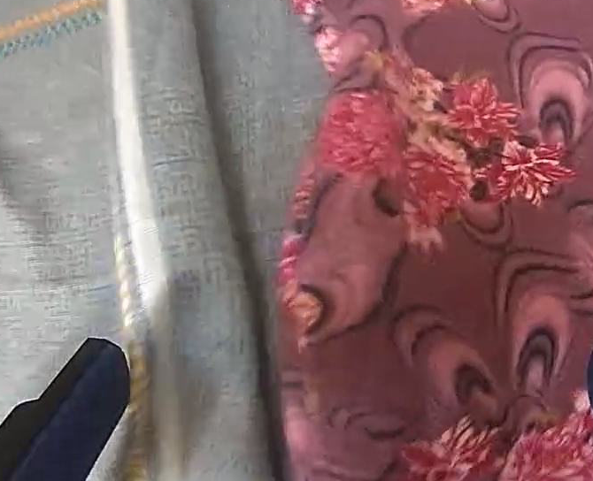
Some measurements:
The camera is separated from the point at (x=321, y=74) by 14.0cm.
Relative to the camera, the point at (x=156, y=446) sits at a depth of 12.7cm.
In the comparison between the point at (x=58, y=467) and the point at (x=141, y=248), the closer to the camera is the point at (x=58, y=467).
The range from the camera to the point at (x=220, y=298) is 12.5cm.
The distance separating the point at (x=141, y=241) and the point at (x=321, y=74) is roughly 6.4cm.
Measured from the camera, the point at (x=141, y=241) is 12.9cm away.
